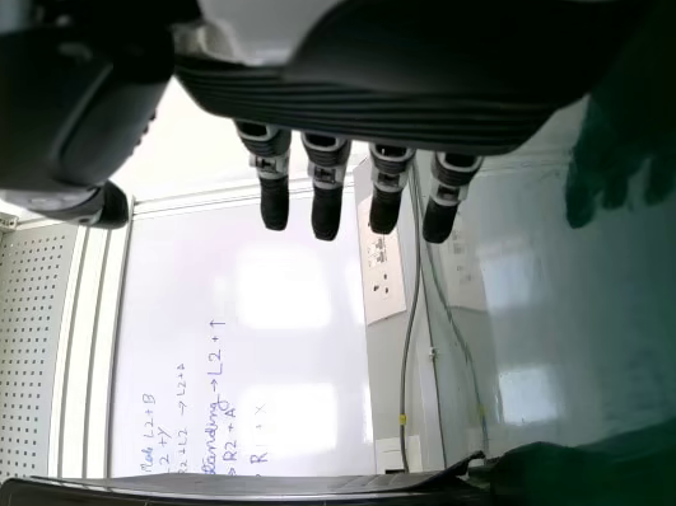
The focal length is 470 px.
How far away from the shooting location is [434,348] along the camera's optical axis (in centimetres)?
65.7

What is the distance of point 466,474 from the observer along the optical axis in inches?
7.99

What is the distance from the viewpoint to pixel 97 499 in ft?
0.599

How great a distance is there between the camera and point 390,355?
704 mm

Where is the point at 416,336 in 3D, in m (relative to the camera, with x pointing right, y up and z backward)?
(0.117, -0.125, -0.684)

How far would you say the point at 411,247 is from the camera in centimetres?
72.9

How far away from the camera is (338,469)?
26.28 inches

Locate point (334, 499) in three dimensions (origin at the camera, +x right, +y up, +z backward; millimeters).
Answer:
(-2, -107, -186)

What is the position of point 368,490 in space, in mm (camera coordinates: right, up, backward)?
(13, -109, -197)

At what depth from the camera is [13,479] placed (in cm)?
19.0

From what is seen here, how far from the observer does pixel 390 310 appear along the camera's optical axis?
727 millimetres

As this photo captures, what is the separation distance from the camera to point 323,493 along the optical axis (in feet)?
0.632
